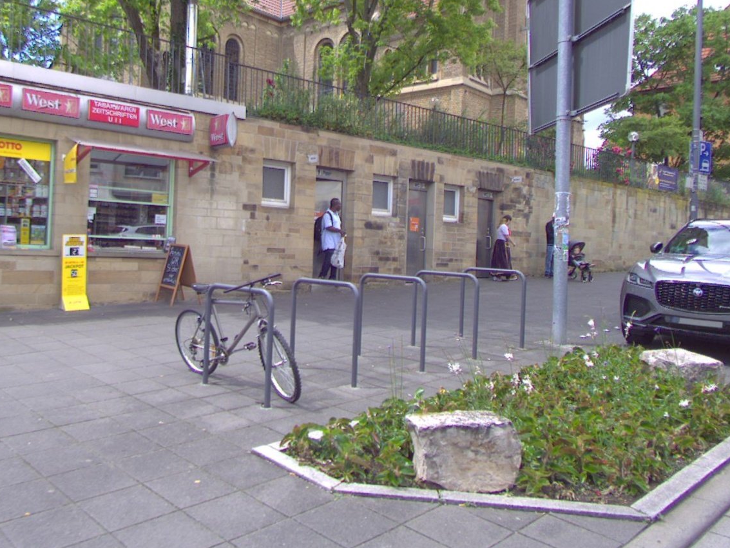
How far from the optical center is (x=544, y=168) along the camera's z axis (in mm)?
18479

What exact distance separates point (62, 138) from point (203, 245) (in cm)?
300

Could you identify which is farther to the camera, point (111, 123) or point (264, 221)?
point (264, 221)

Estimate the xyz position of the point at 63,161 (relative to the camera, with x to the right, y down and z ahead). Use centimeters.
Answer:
(-462, -165, 919)

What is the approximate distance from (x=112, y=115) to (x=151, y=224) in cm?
301

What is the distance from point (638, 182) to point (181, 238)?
18.5 m

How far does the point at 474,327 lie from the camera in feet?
30.5

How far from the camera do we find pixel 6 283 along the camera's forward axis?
873 centimetres

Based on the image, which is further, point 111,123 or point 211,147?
point 211,147

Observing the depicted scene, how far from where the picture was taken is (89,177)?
11.0m

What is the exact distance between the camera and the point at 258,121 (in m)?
11.7

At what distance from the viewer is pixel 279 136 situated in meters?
12.1

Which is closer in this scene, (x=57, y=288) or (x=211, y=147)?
(x=57, y=288)

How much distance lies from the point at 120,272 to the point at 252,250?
2659 mm

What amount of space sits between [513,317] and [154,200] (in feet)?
20.2

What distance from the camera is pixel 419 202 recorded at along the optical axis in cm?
1537

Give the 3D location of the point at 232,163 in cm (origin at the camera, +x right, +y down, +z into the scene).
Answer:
(-241, -194, 1141)

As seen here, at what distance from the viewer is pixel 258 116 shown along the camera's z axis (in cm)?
1174

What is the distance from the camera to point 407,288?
44.4 feet

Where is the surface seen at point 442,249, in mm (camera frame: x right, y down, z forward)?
(1791, -579, 15700)

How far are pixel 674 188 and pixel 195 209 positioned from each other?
19635mm

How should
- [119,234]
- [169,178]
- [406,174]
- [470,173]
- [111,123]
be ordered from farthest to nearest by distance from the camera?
[470,173] > [406,174] > [119,234] > [169,178] > [111,123]

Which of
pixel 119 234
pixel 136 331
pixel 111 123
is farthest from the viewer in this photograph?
pixel 119 234
